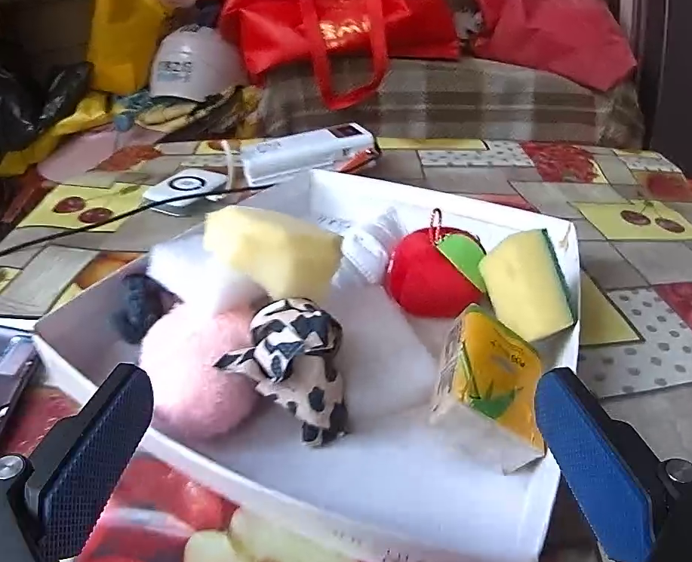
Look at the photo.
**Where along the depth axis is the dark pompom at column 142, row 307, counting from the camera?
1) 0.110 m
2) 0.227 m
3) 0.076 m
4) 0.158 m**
2

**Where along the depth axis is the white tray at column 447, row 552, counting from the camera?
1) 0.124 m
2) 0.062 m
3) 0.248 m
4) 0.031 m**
1

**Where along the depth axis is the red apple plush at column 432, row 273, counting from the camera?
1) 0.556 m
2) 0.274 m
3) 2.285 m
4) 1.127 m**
2

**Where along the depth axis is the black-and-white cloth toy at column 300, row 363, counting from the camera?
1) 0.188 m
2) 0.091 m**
1

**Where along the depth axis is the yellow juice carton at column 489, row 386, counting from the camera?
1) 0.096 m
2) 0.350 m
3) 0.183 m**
3

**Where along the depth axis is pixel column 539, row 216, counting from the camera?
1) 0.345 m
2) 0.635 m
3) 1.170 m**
1

